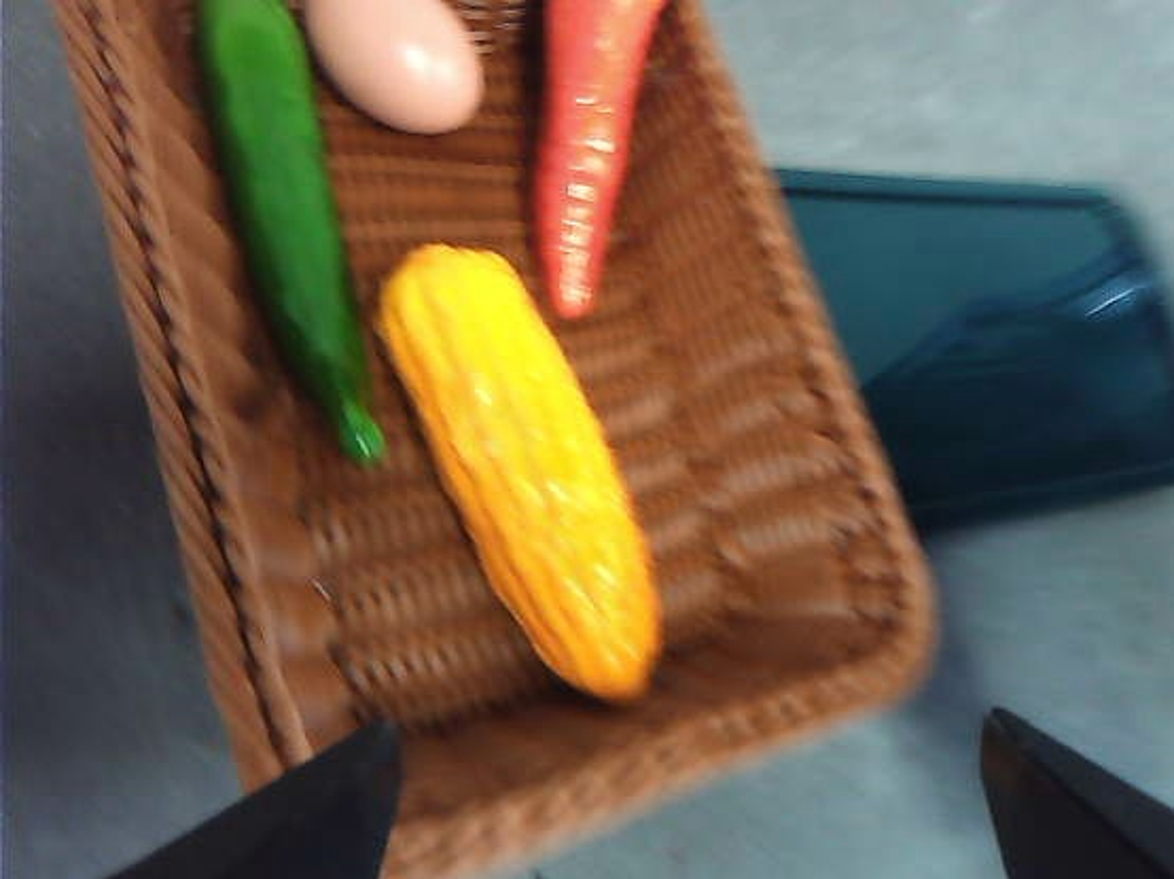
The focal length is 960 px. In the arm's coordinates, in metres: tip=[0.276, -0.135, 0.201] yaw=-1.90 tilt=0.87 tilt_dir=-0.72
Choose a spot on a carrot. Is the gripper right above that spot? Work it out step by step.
Carrot: at (581, 151)
Where the gripper would land: (493, 837)
Gap right in the picture: about 0.014 m
Gap up in the picture: about 0.218 m
Picture right, in the arm's axes = (cos(yaw), sin(yaw)) = (cos(-1.90), sin(-1.90)) = (-0.323, -0.946)
Picture up, in the arm's axes = (-sin(yaw), cos(yaw)) = (0.946, -0.323)
Move = gap right * picture right + gap up * picture up = 0.014 * (-0.323, -0.946) + 0.218 * (0.946, -0.323) = (0.202, -0.084) m
Goal = tip + move = (0.276, -0.135) + (0.202, -0.084) = (0.478, -0.219) m
Length of the move = sqrt(0.202^2 + (-0.084)^2) = 0.219 m
Lined up (within 0.02 m)? 0.219 >= 0.02, so no
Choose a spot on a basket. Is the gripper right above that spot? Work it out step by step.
Basket: at (840, 530)
Where the gripper would land: (493, 837)
Gap right in the picture: about 0.107 m
Gap up in the picture: about 0.098 m
Picture right, in the arm's axes = (cos(yaw), sin(yaw)) = (cos(-1.90), sin(-1.90)) = (-0.323, -0.946)
Picture up, in the arm's axes = (-sin(yaw), cos(yaw)) = (0.946, -0.323)
Move = gap right * picture right + gap up * picture up = 0.107 * (-0.323, -0.946) + 0.098 * (0.946, -0.323) = (0.058, -0.133) m
Goal = tip + move = (0.276, -0.135) + (0.058, -0.133) = (0.334, -0.268) m
Length of the move = sqrt(0.058^2 + (-0.133)^2) = 0.145 m
Lined up (within 0.02 m)? 0.145 >= 0.02, so no
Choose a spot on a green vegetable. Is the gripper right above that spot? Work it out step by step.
Green vegetable: at (285, 210)
Where the gripper would land: (493, 837)
Gap right in the picture: about -0.070 m
Gap up in the picture: about 0.173 m
Picture right, in the arm's axes = (cos(yaw), sin(yaw)) = (cos(-1.90), sin(-1.90)) = (-0.323, -0.946)
Picture up, in the arm's axes = (-sin(yaw), cos(yaw)) = (0.946, -0.323)
Move = gap right * picture right + gap up * picture up = -0.070 * (-0.323, -0.946) + 0.173 * (0.946, -0.323) = (0.186, 0.010) m
Goal = tip + move = (0.276, -0.135) + (0.186, 0.010) = (0.462, -0.125) m
Length of the move = sqrt(0.186^2 + 0.010^2) = 0.186 m
Lined up (within 0.02 m)? 0.186 >= 0.02, so no
